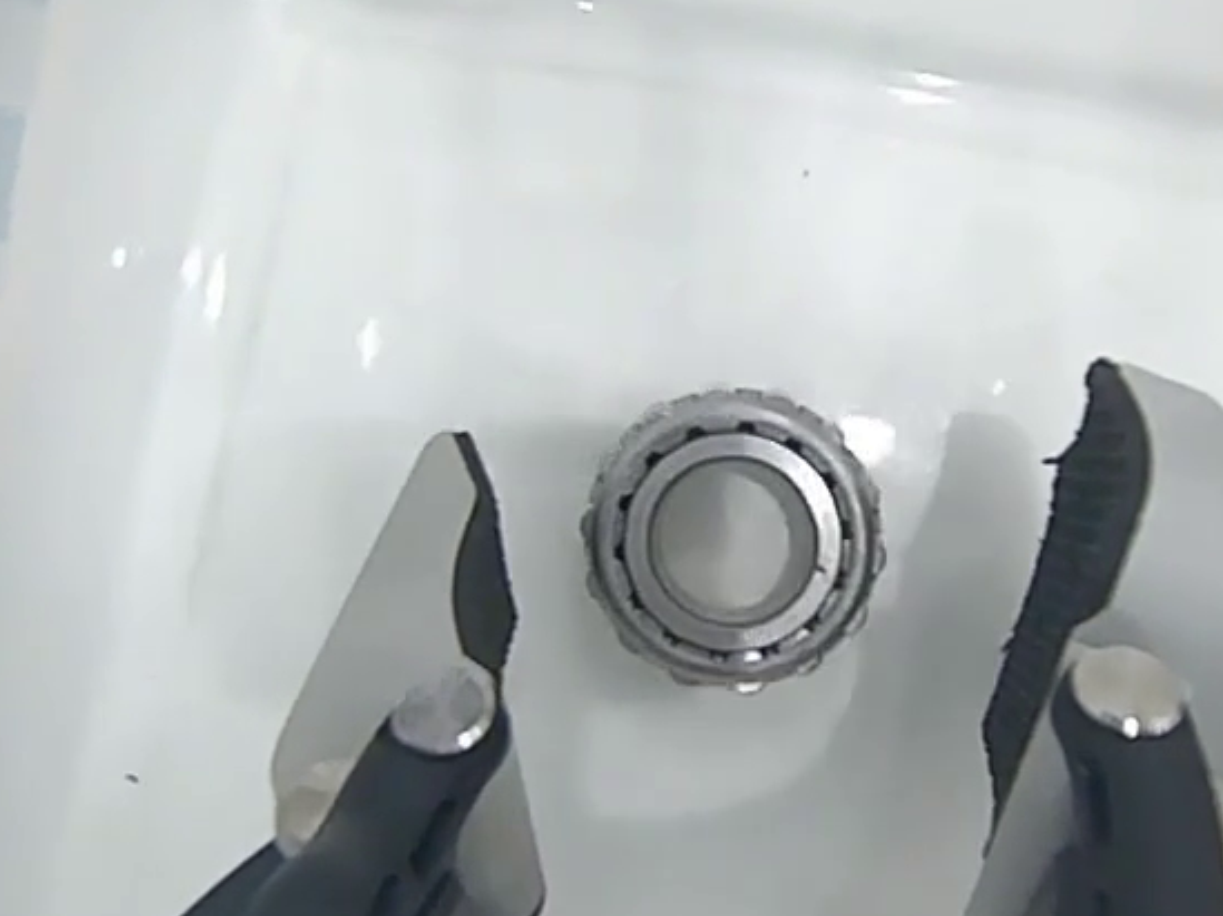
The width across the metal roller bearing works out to 3 centimetres.
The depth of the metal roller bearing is 13 centimetres.
